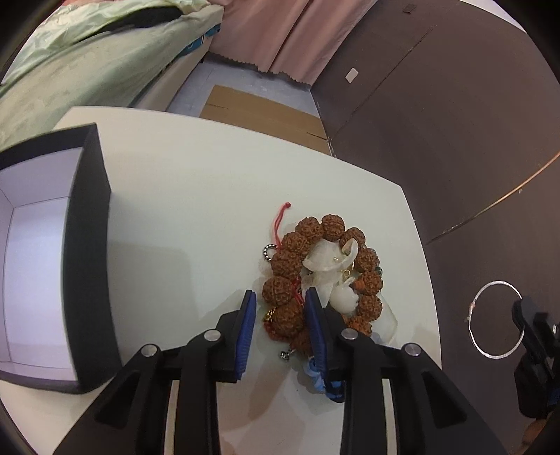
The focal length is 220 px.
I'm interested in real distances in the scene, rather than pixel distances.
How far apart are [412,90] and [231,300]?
95.5cm

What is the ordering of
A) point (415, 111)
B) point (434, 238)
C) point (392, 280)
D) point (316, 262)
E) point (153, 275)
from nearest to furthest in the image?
point (153, 275), point (316, 262), point (392, 280), point (434, 238), point (415, 111)

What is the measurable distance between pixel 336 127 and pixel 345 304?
1167 millimetres

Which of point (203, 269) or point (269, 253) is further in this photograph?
point (269, 253)

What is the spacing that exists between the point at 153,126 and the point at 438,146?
29.51 inches

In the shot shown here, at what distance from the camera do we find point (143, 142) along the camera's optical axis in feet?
0.45

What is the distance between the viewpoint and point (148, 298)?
10.3 centimetres

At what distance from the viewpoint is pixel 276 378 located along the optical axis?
113 millimetres

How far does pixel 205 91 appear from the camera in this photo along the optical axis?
35.42 inches

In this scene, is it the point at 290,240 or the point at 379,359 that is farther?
the point at 290,240

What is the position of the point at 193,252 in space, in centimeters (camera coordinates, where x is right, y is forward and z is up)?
(-5.4, 12.6, -0.8)

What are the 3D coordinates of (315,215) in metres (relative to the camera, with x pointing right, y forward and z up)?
(0.030, 0.181, 0.020)

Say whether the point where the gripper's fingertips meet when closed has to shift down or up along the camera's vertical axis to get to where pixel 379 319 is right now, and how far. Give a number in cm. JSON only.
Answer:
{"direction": "down", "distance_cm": 1.9}

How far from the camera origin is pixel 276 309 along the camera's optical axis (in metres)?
0.12

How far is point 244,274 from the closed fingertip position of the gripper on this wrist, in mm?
26

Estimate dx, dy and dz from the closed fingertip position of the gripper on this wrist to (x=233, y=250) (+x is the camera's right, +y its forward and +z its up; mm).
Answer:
(-30, 8, 28)

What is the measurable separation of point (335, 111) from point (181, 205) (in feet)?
4.09

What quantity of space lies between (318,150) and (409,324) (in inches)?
39.64

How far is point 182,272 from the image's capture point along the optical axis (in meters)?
0.12

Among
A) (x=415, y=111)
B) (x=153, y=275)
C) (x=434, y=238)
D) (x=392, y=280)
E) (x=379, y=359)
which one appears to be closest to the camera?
(x=379, y=359)

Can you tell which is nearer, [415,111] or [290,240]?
[290,240]

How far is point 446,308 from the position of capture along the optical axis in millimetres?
445

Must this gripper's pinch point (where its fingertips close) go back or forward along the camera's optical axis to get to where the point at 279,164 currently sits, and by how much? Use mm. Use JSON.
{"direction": "forward", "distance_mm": 60}

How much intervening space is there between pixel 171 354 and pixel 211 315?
0.166 feet

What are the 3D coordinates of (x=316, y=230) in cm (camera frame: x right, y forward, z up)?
(2.5, 14.5, 0.6)

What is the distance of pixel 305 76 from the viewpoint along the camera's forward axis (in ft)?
4.07

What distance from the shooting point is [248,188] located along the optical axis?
6.44 inches
